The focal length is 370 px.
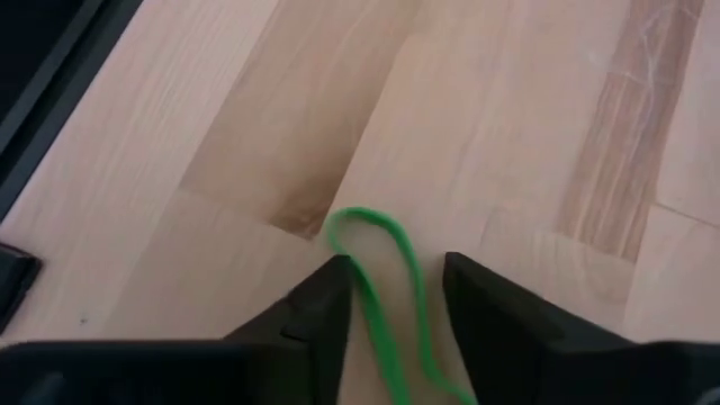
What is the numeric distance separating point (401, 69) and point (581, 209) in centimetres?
5.6

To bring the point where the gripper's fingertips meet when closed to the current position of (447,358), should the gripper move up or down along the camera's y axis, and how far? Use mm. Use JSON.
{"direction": "down", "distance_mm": 17}

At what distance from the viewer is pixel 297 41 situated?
9.3 centimetres

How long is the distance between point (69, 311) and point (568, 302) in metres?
0.118

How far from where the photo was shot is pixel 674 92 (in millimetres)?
92

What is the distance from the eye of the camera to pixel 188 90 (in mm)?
91

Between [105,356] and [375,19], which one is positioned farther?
[375,19]

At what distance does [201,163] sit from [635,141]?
0.108 metres

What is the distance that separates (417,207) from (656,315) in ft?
0.204

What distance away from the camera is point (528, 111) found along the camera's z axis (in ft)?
0.298

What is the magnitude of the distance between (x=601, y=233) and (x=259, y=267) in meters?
0.083

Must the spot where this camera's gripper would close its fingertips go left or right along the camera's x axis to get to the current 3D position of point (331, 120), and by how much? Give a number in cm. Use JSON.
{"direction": "left", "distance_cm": 1.8}

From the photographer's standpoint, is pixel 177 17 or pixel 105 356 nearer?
pixel 105 356

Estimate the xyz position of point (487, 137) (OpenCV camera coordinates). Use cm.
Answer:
(3.1, -1.7, 9.0)

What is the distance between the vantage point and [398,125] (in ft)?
0.296

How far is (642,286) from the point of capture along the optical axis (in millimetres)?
86

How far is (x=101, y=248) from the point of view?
0.284ft

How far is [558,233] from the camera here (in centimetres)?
8.7

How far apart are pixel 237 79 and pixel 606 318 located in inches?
4.22

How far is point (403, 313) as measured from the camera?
0.085 metres

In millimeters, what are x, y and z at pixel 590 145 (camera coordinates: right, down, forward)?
(57, -15, 90)

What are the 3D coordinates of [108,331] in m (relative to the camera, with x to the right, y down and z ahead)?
(-0.060, 0.030, 0.084)

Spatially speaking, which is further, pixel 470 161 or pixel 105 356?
pixel 470 161

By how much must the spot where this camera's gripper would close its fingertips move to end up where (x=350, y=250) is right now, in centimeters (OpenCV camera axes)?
(-1.3, -0.7, -2.2)

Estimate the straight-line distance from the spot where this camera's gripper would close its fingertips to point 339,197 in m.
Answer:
0.033
